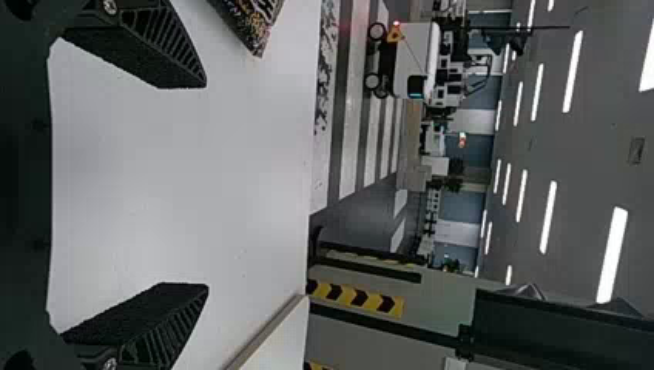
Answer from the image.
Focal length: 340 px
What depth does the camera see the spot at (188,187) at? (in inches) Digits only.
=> 13.5
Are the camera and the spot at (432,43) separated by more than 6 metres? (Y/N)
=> N
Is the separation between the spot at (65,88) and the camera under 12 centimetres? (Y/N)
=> N
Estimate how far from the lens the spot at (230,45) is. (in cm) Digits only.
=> 37.9
